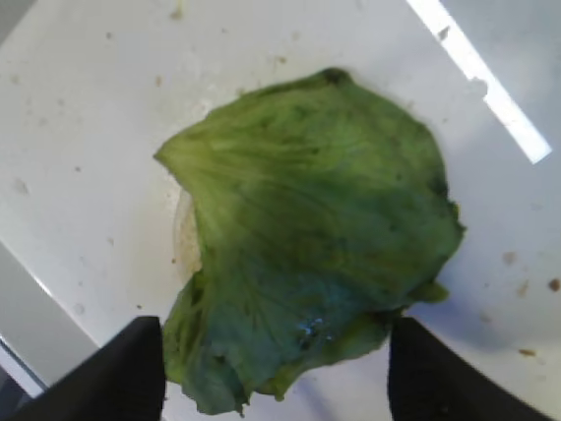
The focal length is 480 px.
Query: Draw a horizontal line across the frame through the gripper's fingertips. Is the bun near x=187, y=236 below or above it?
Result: above
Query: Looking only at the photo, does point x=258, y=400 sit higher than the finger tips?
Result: no
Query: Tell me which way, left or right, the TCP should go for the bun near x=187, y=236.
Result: left
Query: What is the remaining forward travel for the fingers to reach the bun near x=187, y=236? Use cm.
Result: 6.5
